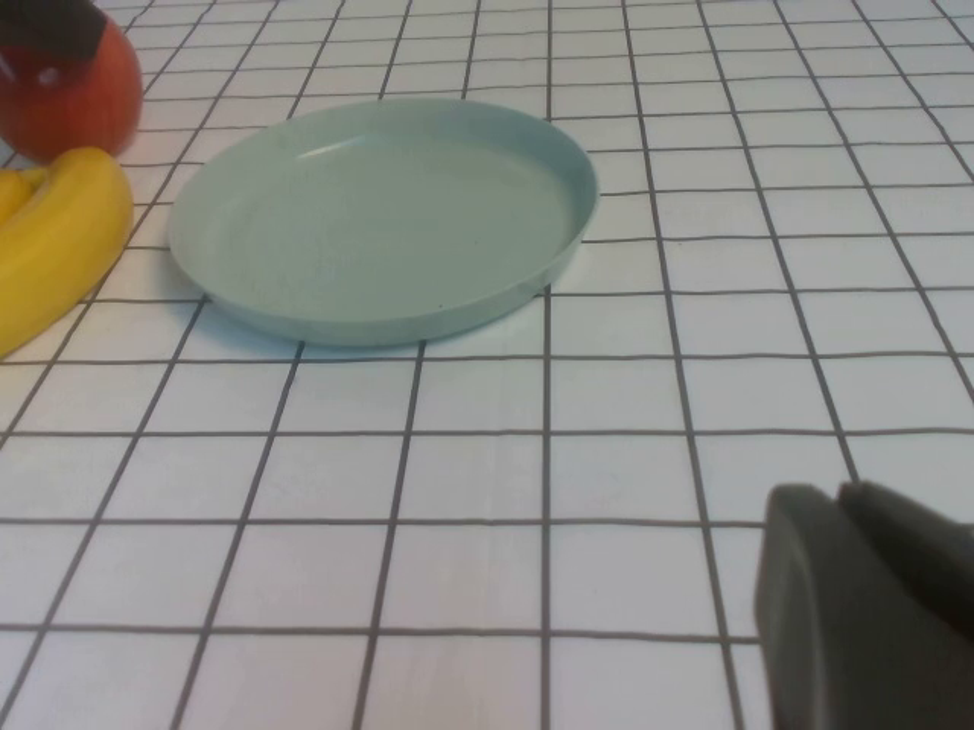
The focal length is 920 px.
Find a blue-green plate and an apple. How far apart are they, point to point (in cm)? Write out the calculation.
Blue-green plate: at (382, 213), depth: about 42.4 cm
Apple: at (69, 92), depth: about 42.3 cm
Gap across the image: about 15.2 cm
Depth gap = 42.4 - 42.3 = 0.1 cm
Total distance = sqrt(gap across the image^2 + depth gap^2) = sqrt(15.2^2 + 0.1^2) = 15.2 cm
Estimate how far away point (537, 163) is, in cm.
44.2
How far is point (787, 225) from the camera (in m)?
0.40
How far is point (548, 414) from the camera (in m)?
0.32
